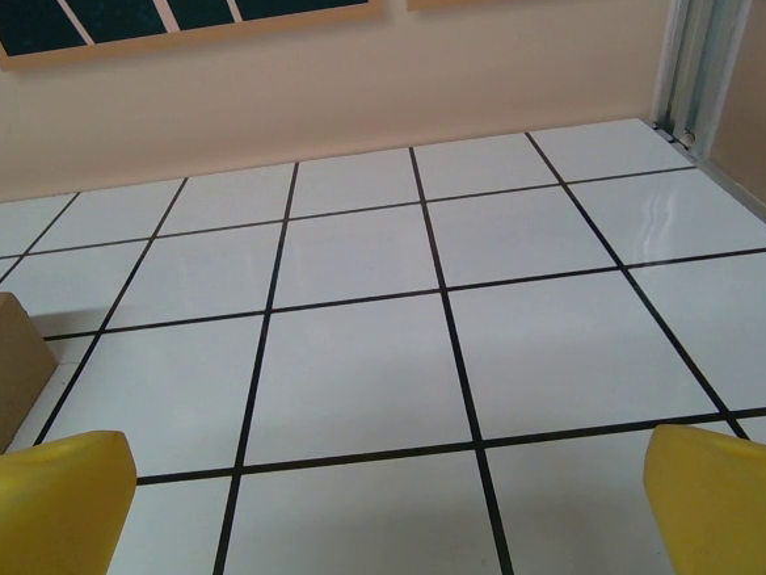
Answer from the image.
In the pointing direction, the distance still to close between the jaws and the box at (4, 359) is 5.1 in.
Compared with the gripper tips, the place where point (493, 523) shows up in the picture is lower.
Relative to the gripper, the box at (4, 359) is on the left.
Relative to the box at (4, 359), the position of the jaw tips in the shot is lower.
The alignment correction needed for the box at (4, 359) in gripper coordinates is 7.0 in left and 3.0 in down.
